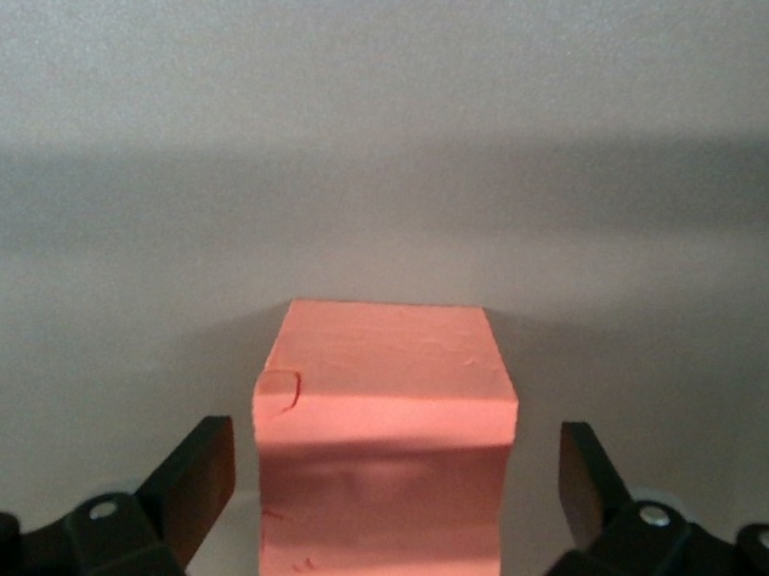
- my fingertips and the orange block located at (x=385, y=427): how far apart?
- 4.2 centimeters.
